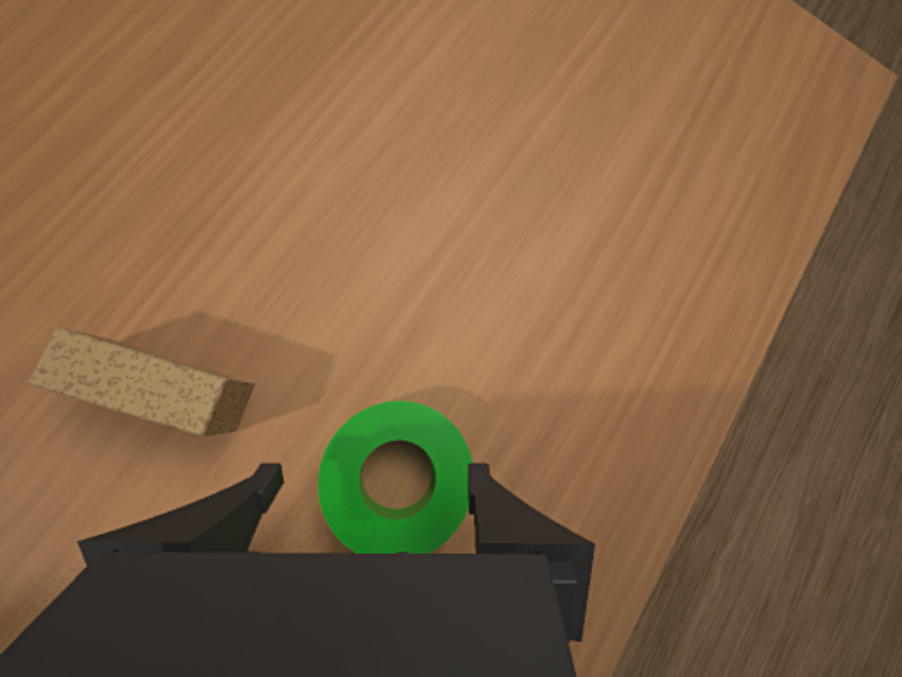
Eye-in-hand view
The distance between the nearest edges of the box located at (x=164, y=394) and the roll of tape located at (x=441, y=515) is 42 millimetres.
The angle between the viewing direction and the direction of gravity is 12°.
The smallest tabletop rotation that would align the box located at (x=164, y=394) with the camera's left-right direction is 17°.
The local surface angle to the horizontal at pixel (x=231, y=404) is 90°.
